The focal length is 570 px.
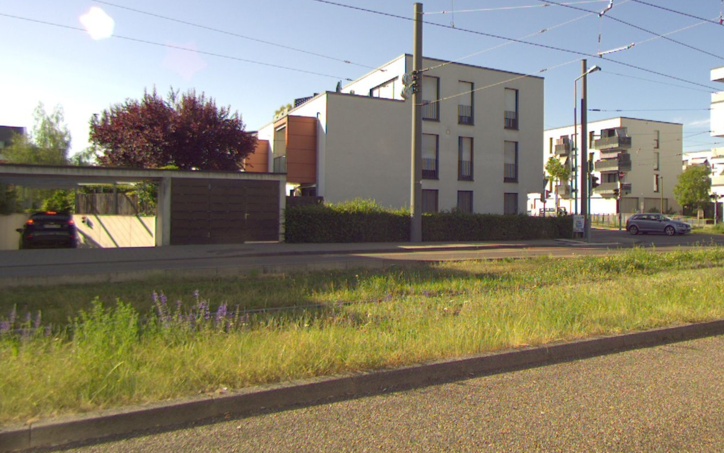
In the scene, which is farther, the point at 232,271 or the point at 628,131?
the point at 628,131

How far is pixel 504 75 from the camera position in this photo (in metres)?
31.5

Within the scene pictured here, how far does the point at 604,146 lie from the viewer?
240 feet

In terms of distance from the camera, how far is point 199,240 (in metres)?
21.1

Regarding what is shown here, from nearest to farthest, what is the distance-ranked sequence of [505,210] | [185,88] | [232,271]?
[232,271]
[505,210]
[185,88]

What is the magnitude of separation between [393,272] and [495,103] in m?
21.5

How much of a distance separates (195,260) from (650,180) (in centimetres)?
7336

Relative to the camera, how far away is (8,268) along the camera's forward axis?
13.2m

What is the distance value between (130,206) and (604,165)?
61874 millimetres

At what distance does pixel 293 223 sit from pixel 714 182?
2112 inches

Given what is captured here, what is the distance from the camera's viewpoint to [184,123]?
27954 millimetres

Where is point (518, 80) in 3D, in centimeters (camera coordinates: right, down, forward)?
(907, -814, 3202)

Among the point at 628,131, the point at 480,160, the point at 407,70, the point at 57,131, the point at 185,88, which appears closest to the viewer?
the point at 407,70

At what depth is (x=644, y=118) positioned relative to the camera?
72896 millimetres

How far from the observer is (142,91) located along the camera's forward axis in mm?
27688

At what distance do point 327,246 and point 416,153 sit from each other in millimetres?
6539

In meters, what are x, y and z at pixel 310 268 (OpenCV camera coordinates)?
(-1.12, 0.88, 12.96)

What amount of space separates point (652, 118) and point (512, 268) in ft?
238

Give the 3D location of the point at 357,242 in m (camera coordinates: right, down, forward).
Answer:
(-0.11, 0.55, 21.59)

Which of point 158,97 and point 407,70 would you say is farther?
point 158,97

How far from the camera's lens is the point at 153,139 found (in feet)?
89.9

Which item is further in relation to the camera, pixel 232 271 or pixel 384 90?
pixel 384 90

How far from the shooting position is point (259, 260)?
15.0 metres
